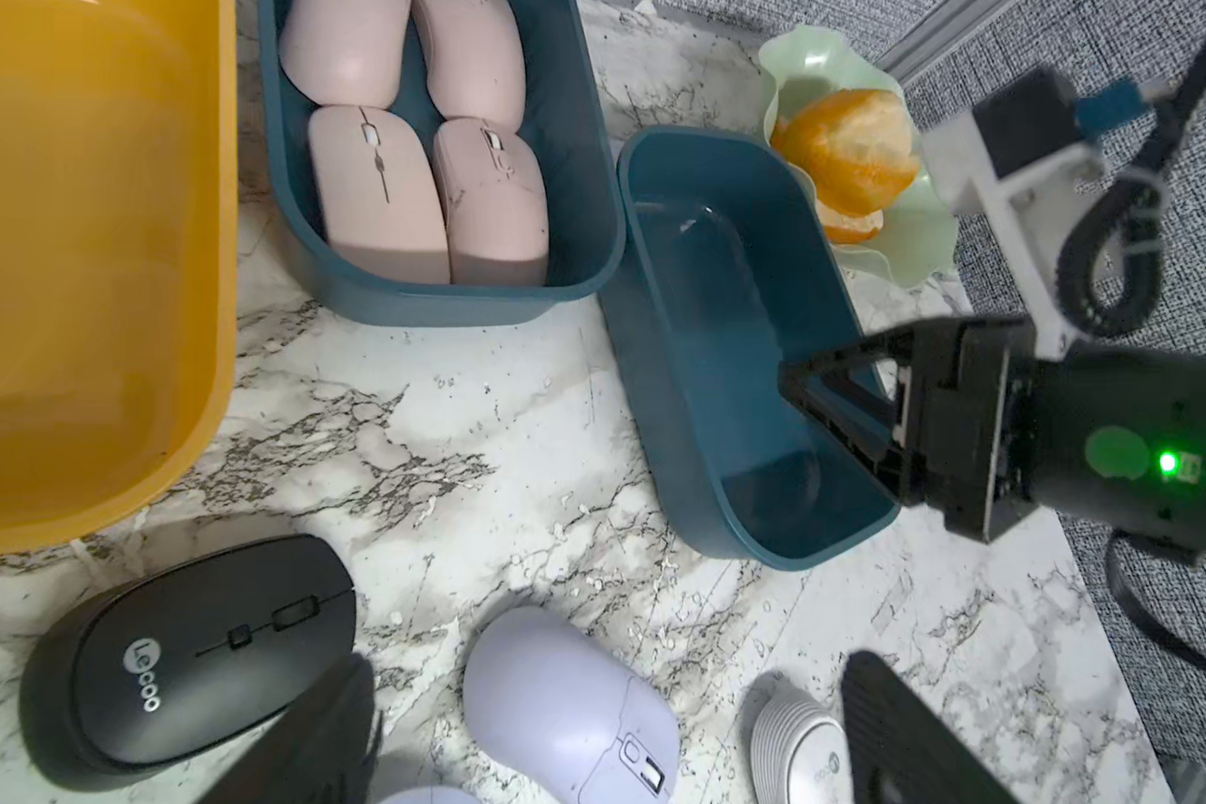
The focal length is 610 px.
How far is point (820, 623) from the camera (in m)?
0.38
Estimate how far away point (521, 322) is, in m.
0.33
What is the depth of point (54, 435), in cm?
21.5
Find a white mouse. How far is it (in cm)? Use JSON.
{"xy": [562, 717], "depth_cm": 24.5}
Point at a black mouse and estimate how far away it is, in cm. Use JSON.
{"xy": [174, 659], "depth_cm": 19.1}
